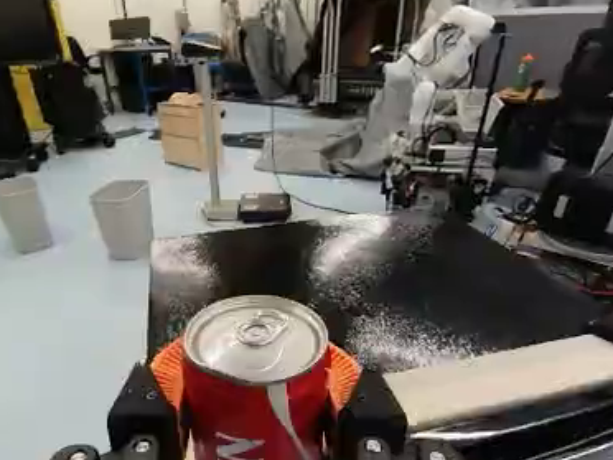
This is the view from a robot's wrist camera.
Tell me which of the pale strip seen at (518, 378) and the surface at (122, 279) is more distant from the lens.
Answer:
I think the surface at (122, 279).
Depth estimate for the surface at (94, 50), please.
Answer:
Depth: 629.6cm.
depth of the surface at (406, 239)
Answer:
Close to 57.9cm.
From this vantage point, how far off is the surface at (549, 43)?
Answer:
It's about 313.0cm away.
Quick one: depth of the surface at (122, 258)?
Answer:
The surface at (122, 258) sits about 215.9cm away.
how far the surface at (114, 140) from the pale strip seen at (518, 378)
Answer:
Estimated: 536.1cm.
